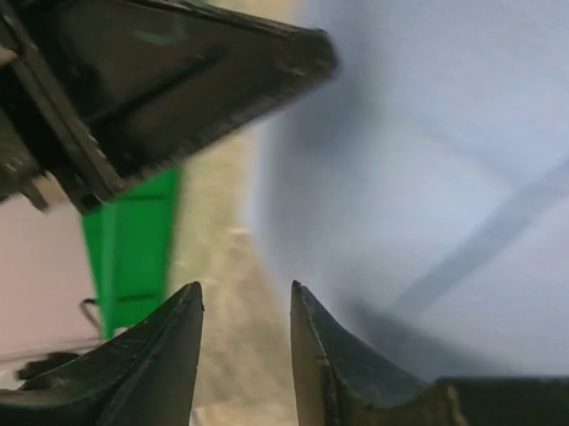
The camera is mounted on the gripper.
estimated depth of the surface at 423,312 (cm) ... 18
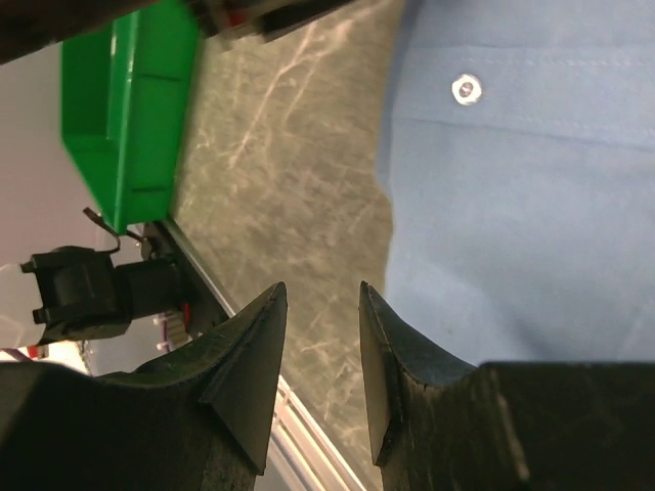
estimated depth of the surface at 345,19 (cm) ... 26
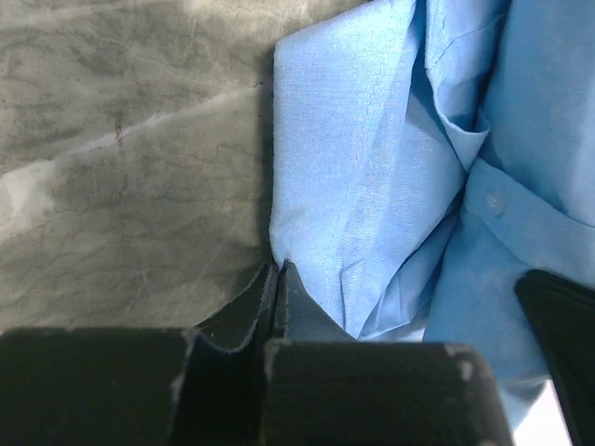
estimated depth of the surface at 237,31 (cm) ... 11
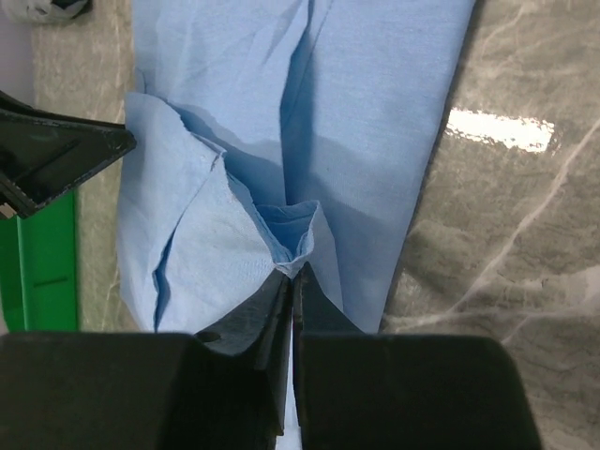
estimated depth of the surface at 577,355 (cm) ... 12
